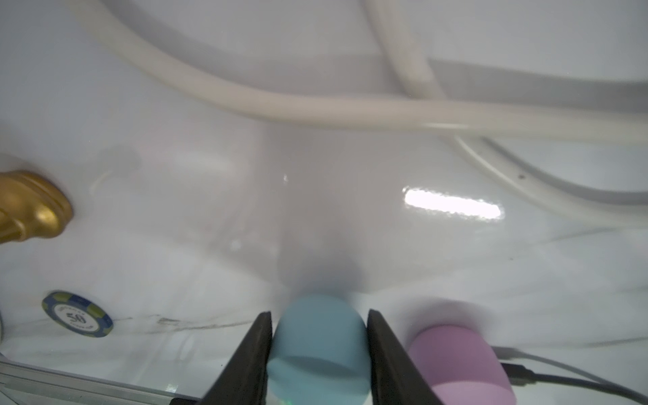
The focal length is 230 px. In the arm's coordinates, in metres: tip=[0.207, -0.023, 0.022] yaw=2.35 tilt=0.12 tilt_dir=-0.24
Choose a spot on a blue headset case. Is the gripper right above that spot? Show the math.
Blue headset case: pixel (317, 351)
Spot straight below the gripper: (324, 294)
Offset right in the picture ≈ 0.001 m
Offset up in the picture ≈ 0.013 m, after correcting for the viewing angle (in raw pixels, the point is below the landing spot)
Picture right, in the arm's axes = (cos(yaw), sin(yaw)) = (cos(2.35), sin(2.35)) = (-0.703, 0.711)
Picture up, in the arm's axes = (-sin(yaw), cos(yaw)) = (-0.711, -0.703)
Move = offset right × picture right + offset up × picture up = 0.001 × (-0.703, 0.711) + 0.013 × (-0.711, -0.703) = (-0.010, -0.008) m
New position = tip + move = (0.207, -0.023) + (-0.010, -0.008) = (0.197, -0.031) m
Distance to move = √((-0.010)² + (-0.008)²) = 0.013 m
Lined up (within 0.02 m)? 0.013 < 0.02, so yes
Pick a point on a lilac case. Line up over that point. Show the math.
Lilac case: pixel (456, 364)
Spot straight below the gripper: (324, 294)
Offset right in the picture ≈ 0.055 m
Offset up in the picture ≈ -0.011 m
Picture right, in the arm's axes = (cos(yaw), sin(yaw)) = (cos(2.35), sin(2.35)) = (-0.703, 0.711)
Picture up, in the arm's axes = (-sin(yaw), cos(yaw)) = (-0.711, -0.703)
Move = offset right × picture right + offset up × picture up = 0.055 × (-0.703, 0.711) + (-0.011) × (-0.711, -0.703) = (-0.031, 0.047) m
New position = tip + move = (0.207, -0.023) + (-0.031, 0.047) = (0.176, 0.024) m
Distance to move = √((-0.031)² + 0.047²) = 0.056 m
Lined up before moving (within 0.02 m)? 0.056 ≥ 0.02, so no
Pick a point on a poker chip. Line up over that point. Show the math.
Poker chip: pixel (77, 313)
Spot straight below the gripper: (324, 294)
Offset right in the picture ≈ -0.155 m
Offset up in the picture ≈ -0.038 m
Picture right, in the arm's axes = (cos(yaw), sin(yaw)) = (cos(2.35), sin(2.35)) = (-0.703, 0.711)
Picture up, in the arm's axes = (-sin(yaw), cos(yaw)) = (-0.711, -0.703)
Move = offset right × picture right + offset up × picture up = -0.155 × (-0.703, 0.711) + (-0.038) × (-0.711, -0.703) = (0.136, -0.083) m
New position = tip + move = (0.207, -0.023) + (0.136, -0.083) = (0.343, -0.106) m
Distance to move = √(0.136² + (-0.083)²) = 0.159 m
Lined up before moving (within 0.02 m)? 0.159 ≥ 0.02, so no
